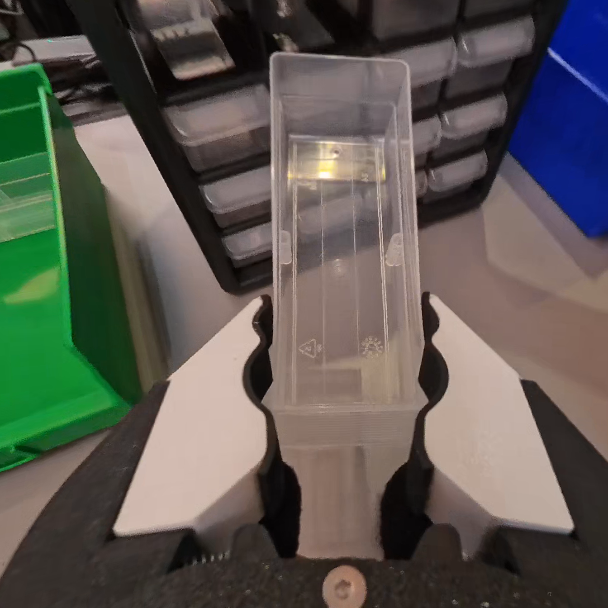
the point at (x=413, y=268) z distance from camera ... 0.140 metres
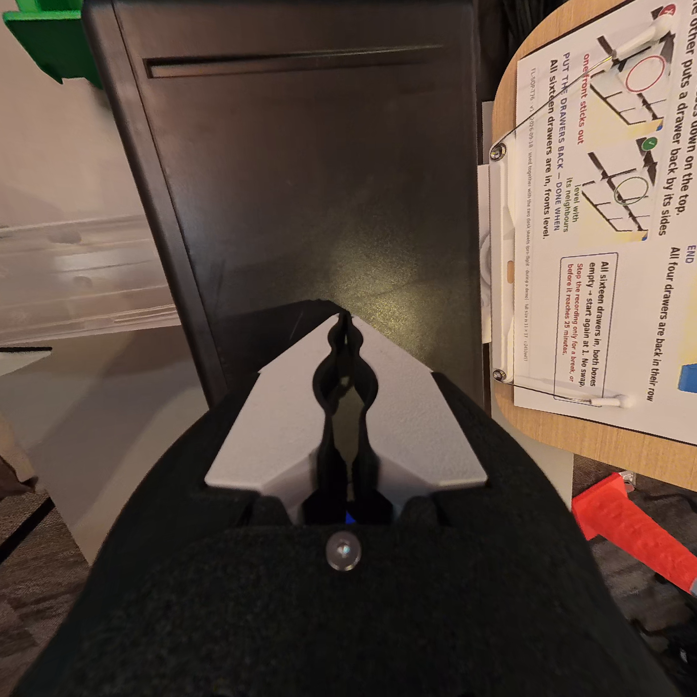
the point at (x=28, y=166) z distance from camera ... 0.276 metres
